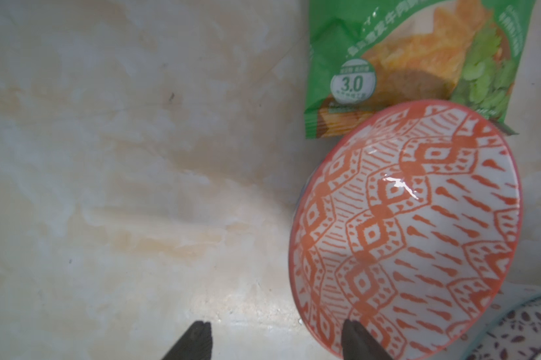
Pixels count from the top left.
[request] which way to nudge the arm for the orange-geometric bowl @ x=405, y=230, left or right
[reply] right
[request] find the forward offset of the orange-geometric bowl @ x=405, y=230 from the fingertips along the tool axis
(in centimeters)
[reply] 5.3 centimeters
